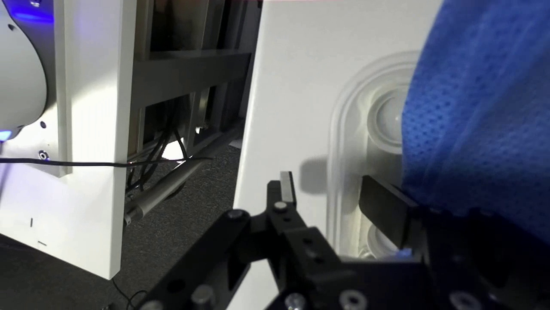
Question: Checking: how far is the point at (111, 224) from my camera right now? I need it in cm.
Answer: ~45.3 centimetres

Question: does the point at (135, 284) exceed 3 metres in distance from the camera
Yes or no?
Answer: no

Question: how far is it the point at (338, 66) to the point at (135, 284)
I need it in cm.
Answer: ~167.1 centimetres

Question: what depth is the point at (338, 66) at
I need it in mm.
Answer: ~161 millimetres

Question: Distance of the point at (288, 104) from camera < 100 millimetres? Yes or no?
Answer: no

